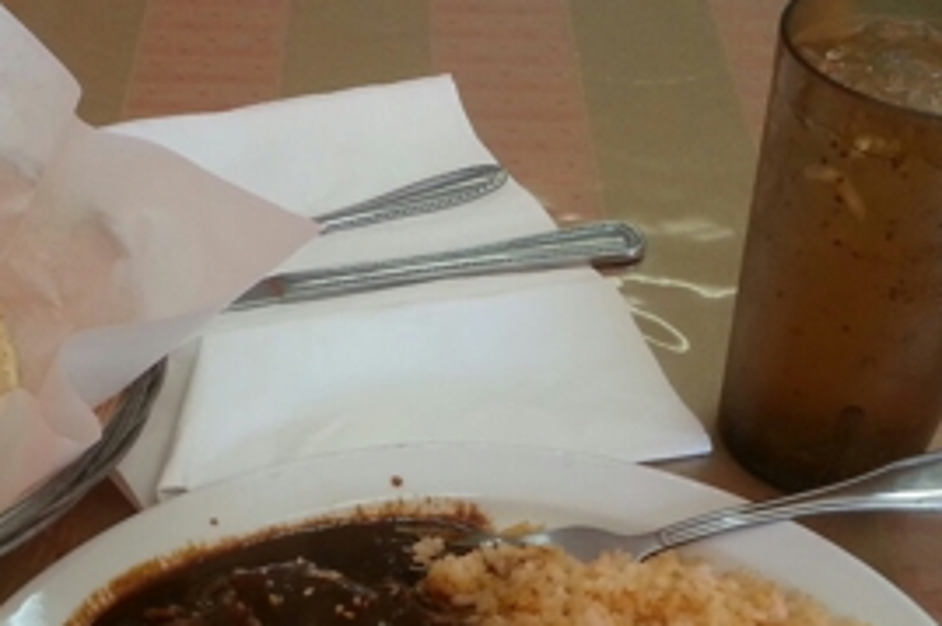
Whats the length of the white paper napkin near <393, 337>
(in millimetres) 191mm
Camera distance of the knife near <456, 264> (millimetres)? 706mm
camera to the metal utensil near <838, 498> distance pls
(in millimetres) 592mm
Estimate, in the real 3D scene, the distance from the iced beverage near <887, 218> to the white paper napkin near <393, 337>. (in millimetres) 159mm
